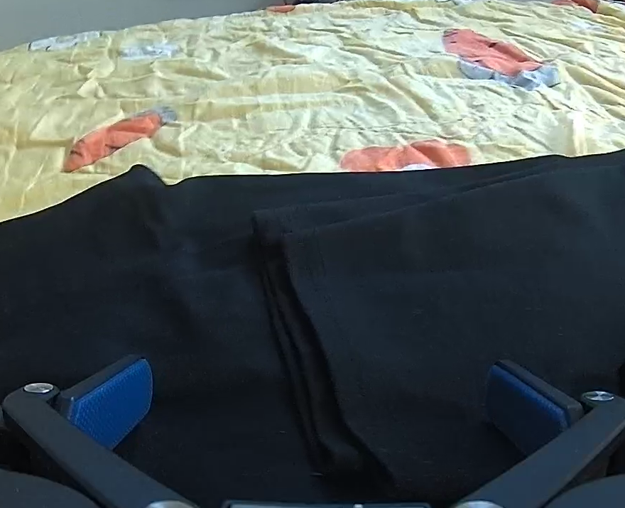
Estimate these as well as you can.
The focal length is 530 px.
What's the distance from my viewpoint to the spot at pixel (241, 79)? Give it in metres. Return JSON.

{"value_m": 0.403}

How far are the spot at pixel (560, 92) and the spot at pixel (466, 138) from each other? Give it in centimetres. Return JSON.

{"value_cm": 15.4}

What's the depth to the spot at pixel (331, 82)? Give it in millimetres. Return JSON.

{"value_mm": 402}

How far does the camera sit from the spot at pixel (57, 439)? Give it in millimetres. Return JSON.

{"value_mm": 75}

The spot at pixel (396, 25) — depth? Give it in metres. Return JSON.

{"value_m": 0.600}

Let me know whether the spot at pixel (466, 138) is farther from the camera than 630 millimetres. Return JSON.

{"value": false}

